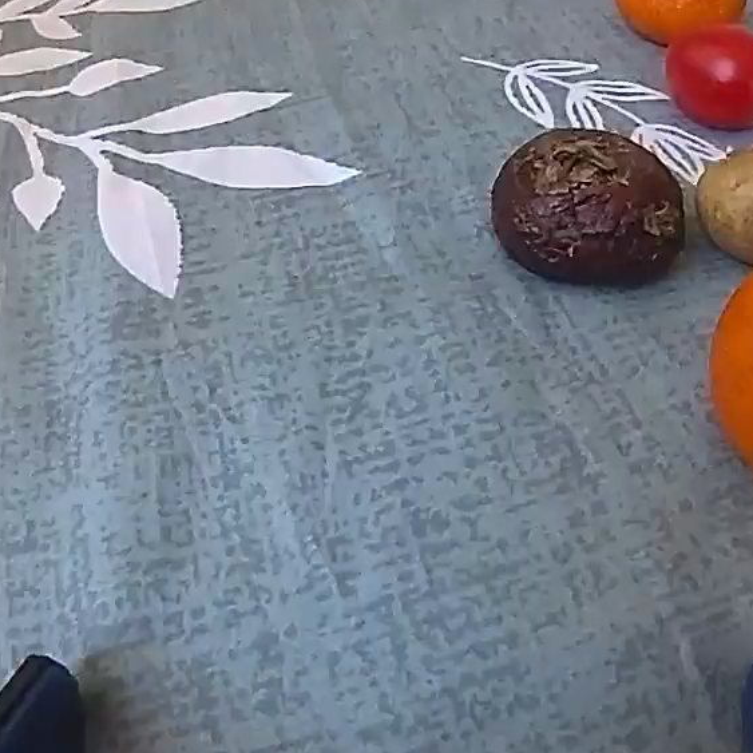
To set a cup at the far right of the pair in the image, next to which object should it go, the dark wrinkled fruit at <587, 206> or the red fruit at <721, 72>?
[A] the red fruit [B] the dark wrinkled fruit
[A] the red fruit
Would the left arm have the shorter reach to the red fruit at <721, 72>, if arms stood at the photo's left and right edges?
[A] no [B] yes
[A] no
